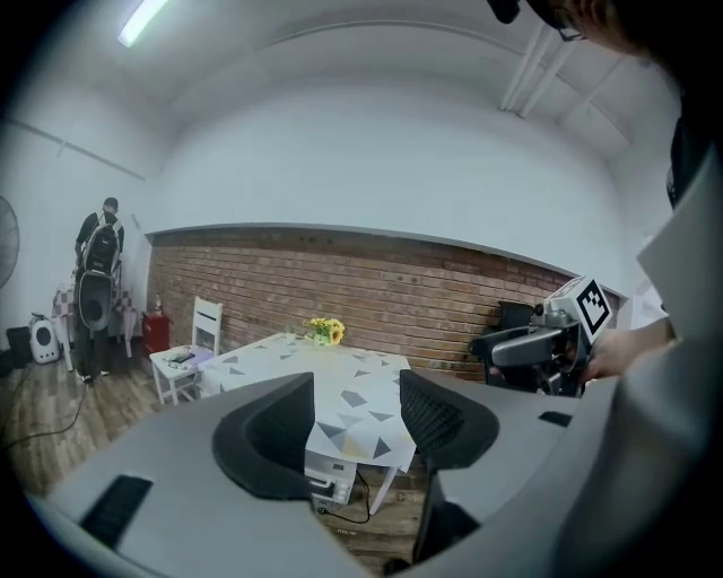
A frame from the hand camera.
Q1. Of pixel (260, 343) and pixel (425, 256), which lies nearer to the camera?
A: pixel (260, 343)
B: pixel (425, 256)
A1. A: pixel (260, 343)

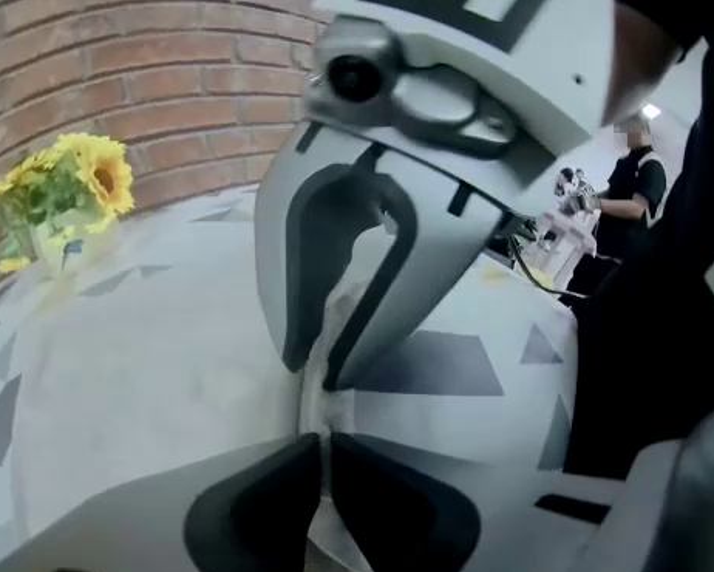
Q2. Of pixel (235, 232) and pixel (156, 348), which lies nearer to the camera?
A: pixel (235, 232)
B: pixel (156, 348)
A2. B: pixel (156, 348)

